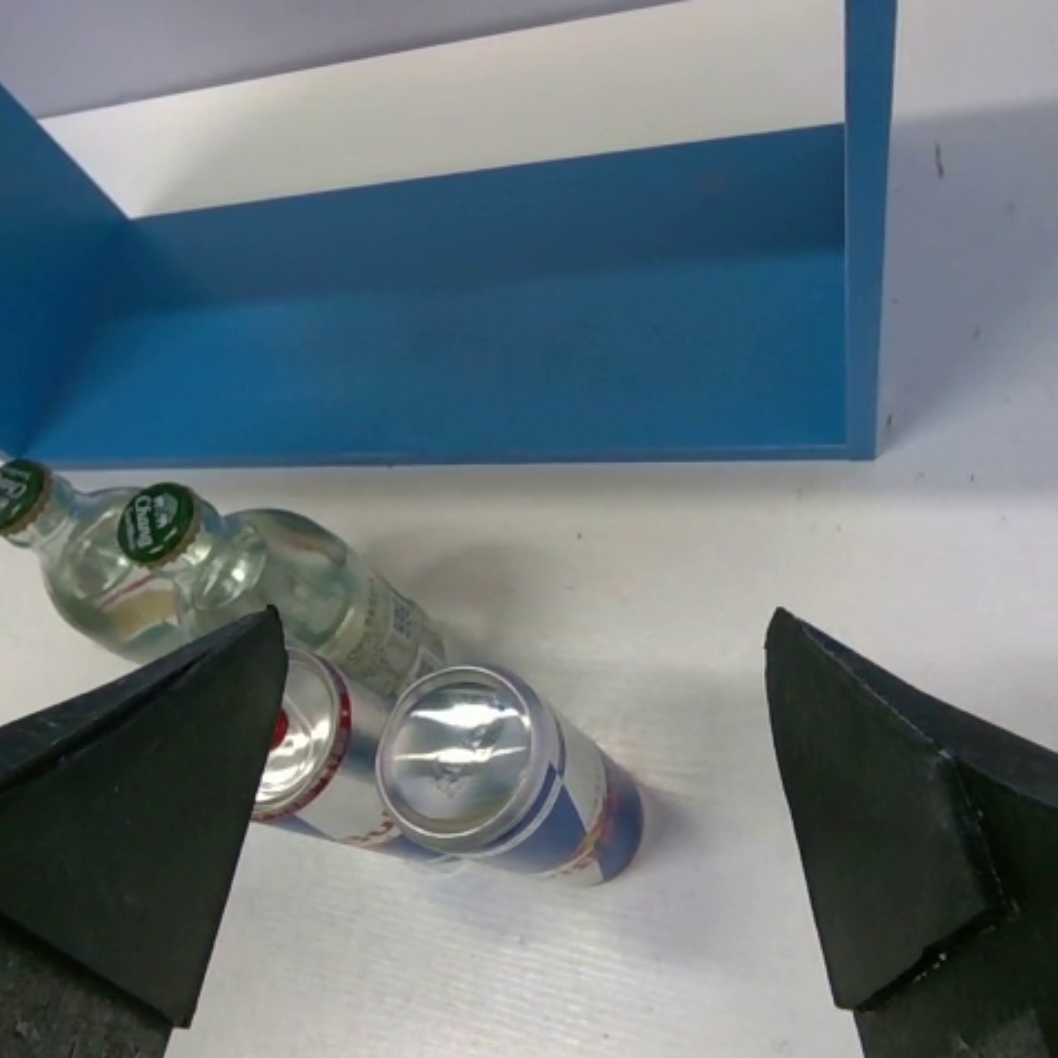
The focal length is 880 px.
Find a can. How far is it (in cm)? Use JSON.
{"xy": [485, 776], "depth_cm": 23.0}
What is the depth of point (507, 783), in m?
0.230
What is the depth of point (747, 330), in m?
0.420
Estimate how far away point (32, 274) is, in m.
0.541
